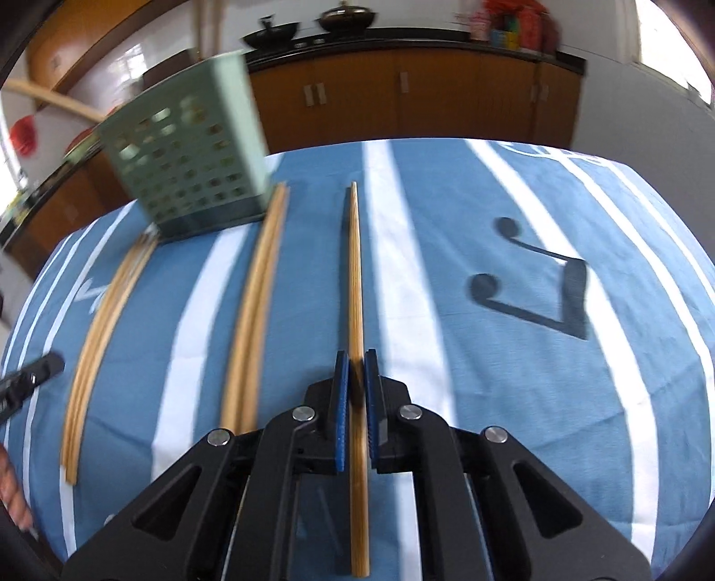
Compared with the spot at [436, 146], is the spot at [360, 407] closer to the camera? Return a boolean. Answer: True
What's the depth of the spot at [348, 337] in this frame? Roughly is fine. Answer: 144 millimeters.
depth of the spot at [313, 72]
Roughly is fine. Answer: 940 millimeters.
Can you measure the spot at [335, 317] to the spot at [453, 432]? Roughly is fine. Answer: 96 millimeters.
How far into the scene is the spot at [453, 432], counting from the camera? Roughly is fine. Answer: 71 millimeters.
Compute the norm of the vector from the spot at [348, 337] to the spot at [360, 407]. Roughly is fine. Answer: 40 millimeters.
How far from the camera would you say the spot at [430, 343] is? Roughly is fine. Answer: 137 millimeters.
